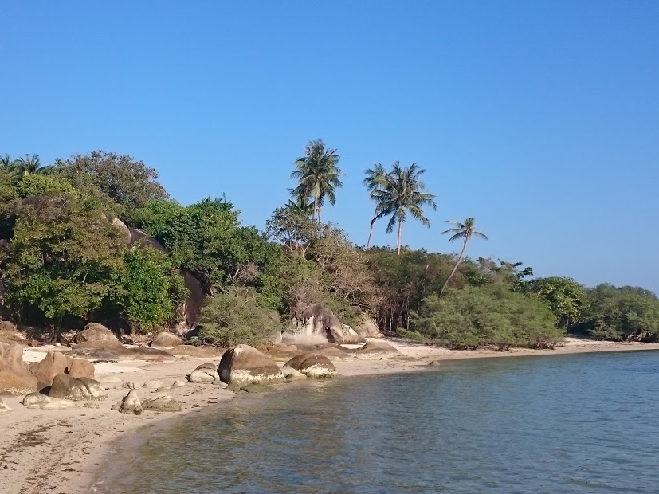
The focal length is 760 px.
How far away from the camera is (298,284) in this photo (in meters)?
45.4

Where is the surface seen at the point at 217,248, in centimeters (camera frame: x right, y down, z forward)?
(-640, 12, 4310)

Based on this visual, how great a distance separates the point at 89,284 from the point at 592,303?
168 ft

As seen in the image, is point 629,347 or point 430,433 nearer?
point 430,433

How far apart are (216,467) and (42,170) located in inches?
1654

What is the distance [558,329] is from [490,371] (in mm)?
24160

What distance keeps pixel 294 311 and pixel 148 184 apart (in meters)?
20.7

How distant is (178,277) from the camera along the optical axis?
39728mm

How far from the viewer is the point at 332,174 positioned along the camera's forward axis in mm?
64571

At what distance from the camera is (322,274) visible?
4935 centimetres

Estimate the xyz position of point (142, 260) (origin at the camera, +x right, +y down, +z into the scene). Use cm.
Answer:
(-926, 69, 3691)

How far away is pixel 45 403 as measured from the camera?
18165 millimetres

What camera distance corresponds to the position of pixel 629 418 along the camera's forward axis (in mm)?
21352

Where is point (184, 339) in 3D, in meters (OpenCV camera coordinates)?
(-7.81, 5.00, 40.34)

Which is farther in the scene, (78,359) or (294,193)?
(294,193)

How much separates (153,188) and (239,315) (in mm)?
25312

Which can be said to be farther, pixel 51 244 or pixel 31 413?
pixel 51 244

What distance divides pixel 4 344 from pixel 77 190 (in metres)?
23.3

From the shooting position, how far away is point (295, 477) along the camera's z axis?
12.7 m

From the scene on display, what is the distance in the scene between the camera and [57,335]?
35.4 metres

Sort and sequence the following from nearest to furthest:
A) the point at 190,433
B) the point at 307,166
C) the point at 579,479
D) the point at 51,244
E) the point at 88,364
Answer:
the point at 579,479, the point at 190,433, the point at 88,364, the point at 51,244, the point at 307,166

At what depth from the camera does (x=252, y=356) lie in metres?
29.5

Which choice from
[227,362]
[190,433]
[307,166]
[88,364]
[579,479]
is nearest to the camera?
[579,479]
